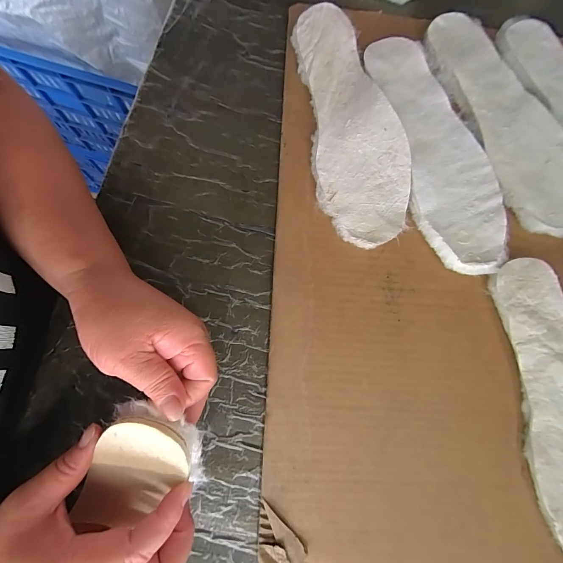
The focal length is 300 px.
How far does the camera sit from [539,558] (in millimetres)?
264

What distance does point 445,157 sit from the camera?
1.050ft

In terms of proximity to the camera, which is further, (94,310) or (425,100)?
(425,100)

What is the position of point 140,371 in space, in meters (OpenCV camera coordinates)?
(-0.089, 0.057, 0.189)

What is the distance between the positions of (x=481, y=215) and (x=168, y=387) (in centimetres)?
33.1

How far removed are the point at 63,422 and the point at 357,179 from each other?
0.353 meters

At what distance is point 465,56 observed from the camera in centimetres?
34.7

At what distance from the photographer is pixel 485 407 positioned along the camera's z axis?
287 mm

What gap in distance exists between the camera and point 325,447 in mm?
273

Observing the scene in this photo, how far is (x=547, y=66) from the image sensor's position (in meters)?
0.355

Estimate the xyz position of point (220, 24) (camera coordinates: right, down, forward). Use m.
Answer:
(-0.072, -0.306, 0.357)

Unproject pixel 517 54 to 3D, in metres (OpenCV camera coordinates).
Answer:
(0.283, -0.272, 0.360)

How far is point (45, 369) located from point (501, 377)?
0.426 meters

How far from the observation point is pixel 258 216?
31.9cm

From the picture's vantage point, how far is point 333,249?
0.309 metres

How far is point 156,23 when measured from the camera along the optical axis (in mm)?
490

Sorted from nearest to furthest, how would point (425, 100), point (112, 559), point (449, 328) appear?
point (112, 559), point (449, 328), point (425, 100)

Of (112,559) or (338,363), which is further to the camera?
(338,363)

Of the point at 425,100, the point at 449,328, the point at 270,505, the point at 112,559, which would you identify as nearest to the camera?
the point at 112,559

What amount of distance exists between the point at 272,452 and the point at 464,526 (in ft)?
0.591

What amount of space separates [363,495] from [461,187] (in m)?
0.315

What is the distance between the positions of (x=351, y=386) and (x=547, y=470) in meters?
0.183

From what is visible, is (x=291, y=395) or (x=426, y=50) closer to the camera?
(x=291, y=395)
